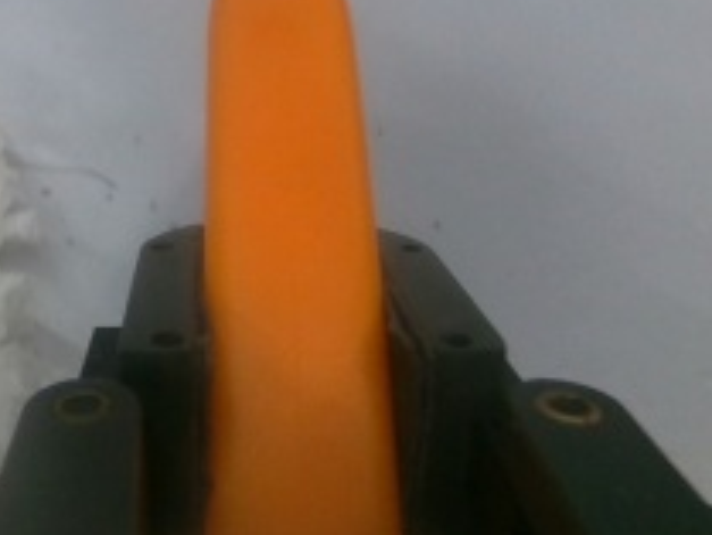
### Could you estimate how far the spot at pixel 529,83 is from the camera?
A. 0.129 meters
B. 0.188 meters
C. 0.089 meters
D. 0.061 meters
B.

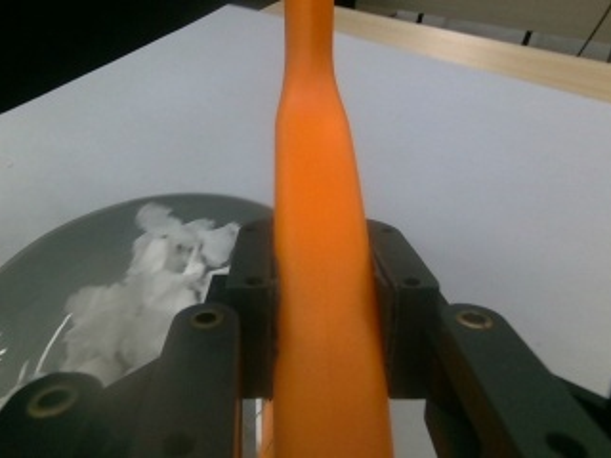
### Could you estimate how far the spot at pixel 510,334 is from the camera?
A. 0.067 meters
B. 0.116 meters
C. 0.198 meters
A.

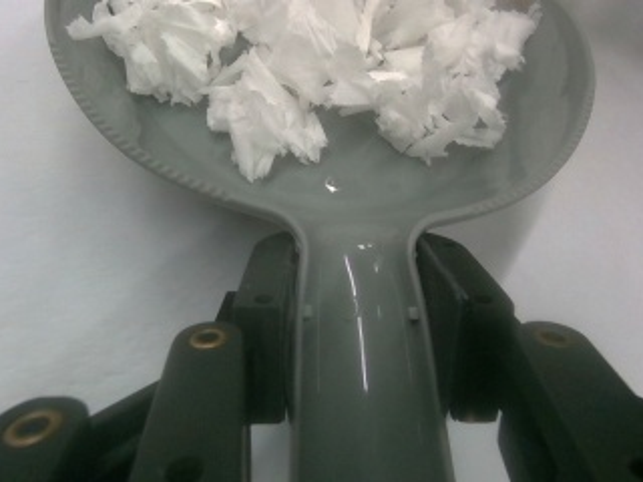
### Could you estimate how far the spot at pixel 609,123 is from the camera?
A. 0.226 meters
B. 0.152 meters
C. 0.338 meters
A.

